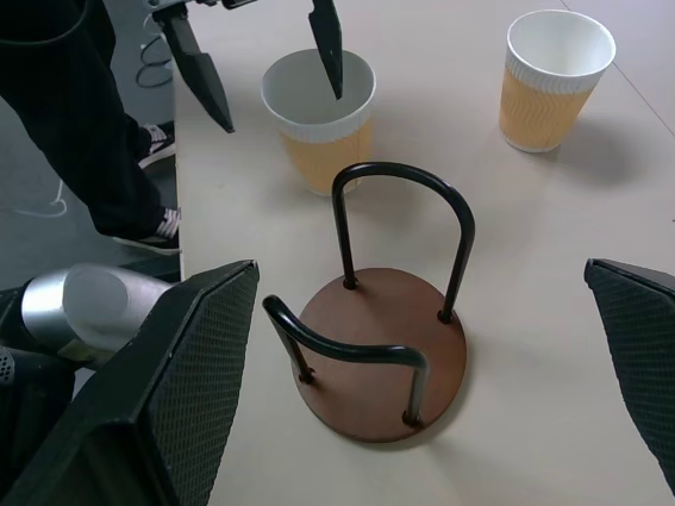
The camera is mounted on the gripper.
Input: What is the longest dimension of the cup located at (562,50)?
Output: 9.8cm
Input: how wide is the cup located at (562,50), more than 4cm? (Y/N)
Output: Y
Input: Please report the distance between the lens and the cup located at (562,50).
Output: 33.7cm
